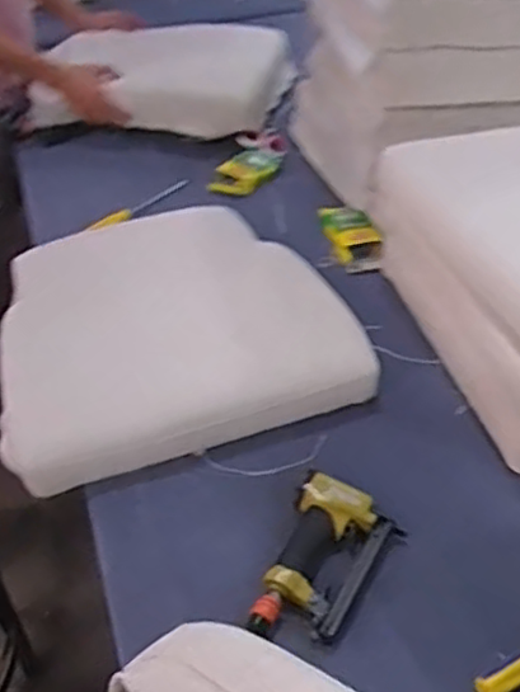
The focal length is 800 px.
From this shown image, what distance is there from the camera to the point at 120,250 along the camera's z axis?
1304mm

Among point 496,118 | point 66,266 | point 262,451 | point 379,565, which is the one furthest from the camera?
point 496,118

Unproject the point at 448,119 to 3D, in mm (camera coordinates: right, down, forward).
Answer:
(327, -392, 1425)

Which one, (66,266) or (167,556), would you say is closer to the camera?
(167,556)

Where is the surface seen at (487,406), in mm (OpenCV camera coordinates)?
(326, 88, 1147)

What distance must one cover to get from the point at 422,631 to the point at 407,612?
0.03 metres

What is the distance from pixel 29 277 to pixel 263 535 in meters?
0.62

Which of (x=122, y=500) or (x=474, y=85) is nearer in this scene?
(x=122, y=500)

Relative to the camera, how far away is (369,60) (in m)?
1.36

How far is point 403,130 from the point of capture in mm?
1422

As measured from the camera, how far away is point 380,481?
3.509 ft

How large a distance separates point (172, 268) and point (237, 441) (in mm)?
314

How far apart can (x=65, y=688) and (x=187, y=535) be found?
0.89 meters

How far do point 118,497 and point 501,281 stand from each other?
24.33 inches

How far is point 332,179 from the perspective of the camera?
1.54 m

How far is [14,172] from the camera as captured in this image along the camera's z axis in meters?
2.01

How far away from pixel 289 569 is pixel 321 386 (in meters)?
0.30

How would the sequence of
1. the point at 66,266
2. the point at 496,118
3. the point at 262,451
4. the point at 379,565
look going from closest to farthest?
the point at 379,565 < the point at 262,451 < the point at 66,266 < the point at 496,118

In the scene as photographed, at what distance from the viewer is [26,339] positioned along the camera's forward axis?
4.056ft

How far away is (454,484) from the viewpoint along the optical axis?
1.06 metres

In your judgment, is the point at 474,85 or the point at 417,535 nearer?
the point at 417,535

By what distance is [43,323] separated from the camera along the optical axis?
1.23 meters

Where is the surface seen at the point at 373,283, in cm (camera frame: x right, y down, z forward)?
(19.7, -10.8, 140.8)
